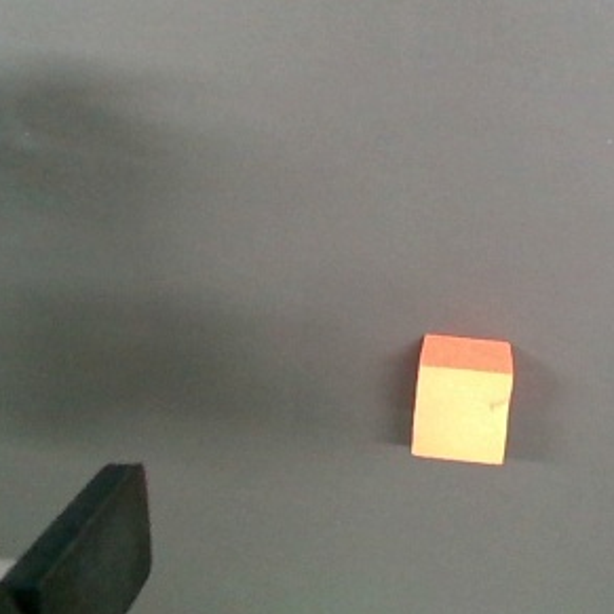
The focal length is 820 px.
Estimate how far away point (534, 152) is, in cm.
55.5
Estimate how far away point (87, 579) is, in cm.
12.7
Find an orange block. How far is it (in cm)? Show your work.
Location: (465, 389)
Endpoints: (456, 458), (470, 339)
Apparent span = √((470 - 456)² + (458 - 339)²) = 120 px
True span ≈ 8.0 cm
Distance from the camera = focal length · true span / apparent span = 820 · 8.0 / 120 = 54.7 cm
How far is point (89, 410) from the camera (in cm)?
60.5
